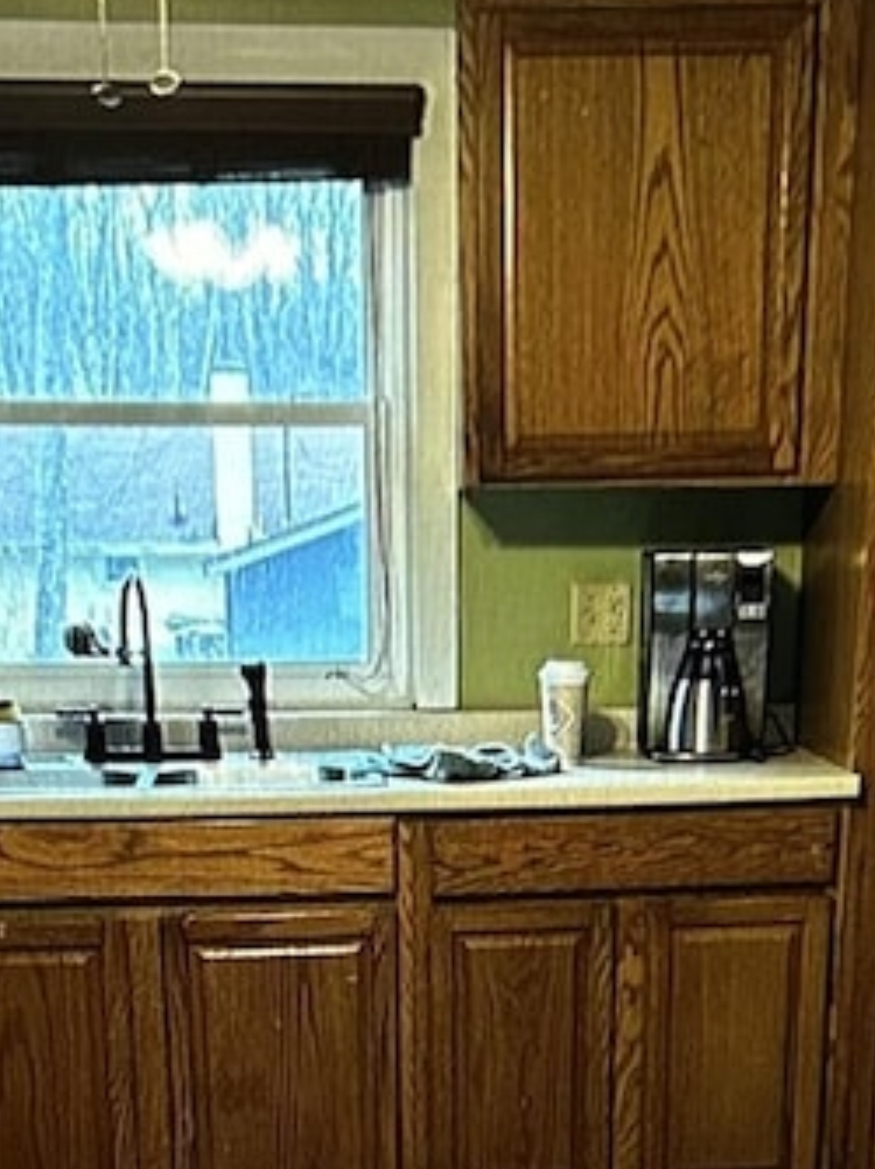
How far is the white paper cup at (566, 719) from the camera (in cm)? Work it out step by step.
Edges: (569, 659), (563, 768)
Actual size ≈ 20.7 cm
Size in the image = √((569 − 563)² + (768 − 659)²) = 109 px
Focal length ≈ 1400 px
Depth = focal length × actual size / size in the image = 1400 × 20.7 / 109 = 265.9 cm
